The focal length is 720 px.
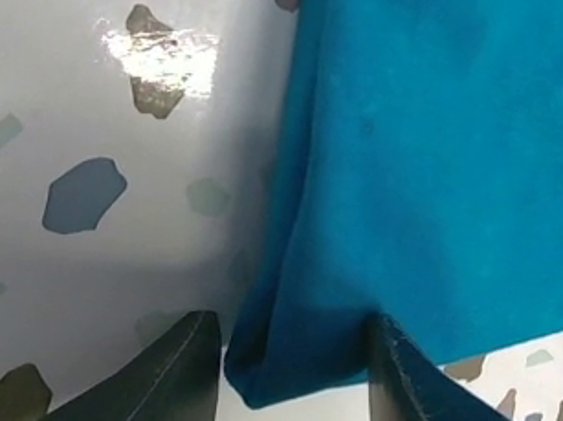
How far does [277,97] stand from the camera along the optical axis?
136mm

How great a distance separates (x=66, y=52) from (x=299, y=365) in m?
0.076

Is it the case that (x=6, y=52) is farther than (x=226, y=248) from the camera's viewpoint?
No

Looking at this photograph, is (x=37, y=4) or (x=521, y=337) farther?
(x=521, y=337)

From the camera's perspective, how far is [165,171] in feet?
0.431

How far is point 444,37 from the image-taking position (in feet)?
0.424

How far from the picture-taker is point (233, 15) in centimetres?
12.4

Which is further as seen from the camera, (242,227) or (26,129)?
(242,227)

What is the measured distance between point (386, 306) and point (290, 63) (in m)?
0.055

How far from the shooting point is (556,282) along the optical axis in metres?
0.181

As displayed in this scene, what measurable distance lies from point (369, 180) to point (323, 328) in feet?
0.106

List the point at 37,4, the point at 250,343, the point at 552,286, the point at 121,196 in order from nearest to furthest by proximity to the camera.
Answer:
the point at 37,4, the point at 121,196, the point at 250,343, the point at 552,286

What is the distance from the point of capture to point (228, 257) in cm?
14.8

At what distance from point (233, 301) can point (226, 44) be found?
5.6 cm

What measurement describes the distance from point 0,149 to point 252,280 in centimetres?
5.8

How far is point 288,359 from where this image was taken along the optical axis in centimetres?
14.5

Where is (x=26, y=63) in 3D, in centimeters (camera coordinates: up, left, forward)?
(2.2, 3.9, 11.1)

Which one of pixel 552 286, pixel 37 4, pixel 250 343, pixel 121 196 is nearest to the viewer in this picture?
pixel 37 4

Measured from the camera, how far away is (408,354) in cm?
11.4

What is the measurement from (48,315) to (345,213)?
0.189 ft

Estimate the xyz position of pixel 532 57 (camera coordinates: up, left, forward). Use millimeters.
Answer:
(32, -52, 145)

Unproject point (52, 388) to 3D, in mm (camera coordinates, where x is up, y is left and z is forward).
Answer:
(-35, 44, 141)

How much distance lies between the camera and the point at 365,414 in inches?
7.76
